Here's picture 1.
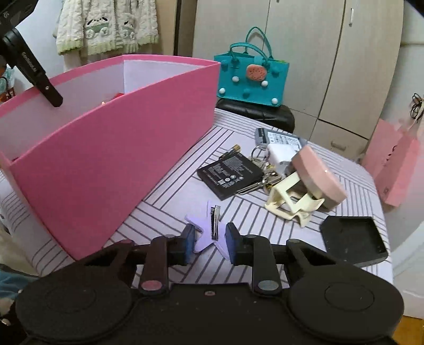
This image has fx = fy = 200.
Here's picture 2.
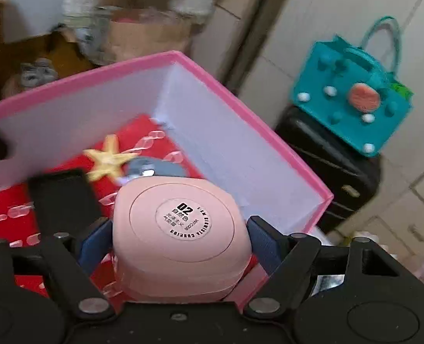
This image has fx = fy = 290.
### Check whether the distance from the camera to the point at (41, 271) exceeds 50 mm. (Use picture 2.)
yes

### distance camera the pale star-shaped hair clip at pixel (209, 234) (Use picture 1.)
175 mm

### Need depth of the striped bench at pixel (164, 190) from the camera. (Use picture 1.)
212 mm

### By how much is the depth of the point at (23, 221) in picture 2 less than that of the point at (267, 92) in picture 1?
534 mm

